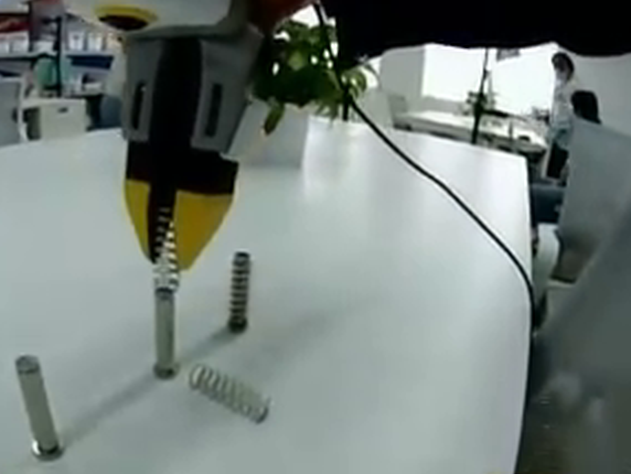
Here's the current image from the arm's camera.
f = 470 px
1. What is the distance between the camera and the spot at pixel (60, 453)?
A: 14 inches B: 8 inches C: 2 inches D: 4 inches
B
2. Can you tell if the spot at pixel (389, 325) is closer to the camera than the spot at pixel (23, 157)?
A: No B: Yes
B
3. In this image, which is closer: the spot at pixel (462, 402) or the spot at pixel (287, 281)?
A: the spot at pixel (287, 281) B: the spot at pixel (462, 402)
B
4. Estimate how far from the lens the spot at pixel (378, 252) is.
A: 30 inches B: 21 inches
B
